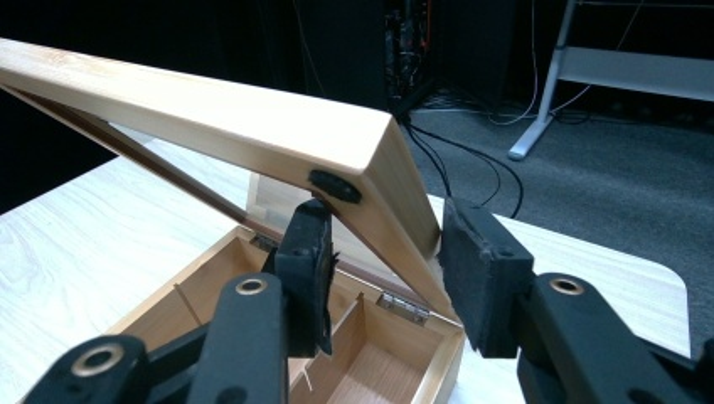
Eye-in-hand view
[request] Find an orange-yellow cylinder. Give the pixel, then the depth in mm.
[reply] not visible
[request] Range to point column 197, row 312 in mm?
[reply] 326mm
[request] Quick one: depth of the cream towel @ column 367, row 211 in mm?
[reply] no cream towel visible
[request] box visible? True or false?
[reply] true
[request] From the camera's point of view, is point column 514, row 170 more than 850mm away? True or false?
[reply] true
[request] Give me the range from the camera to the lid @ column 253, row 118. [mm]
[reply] 76mm
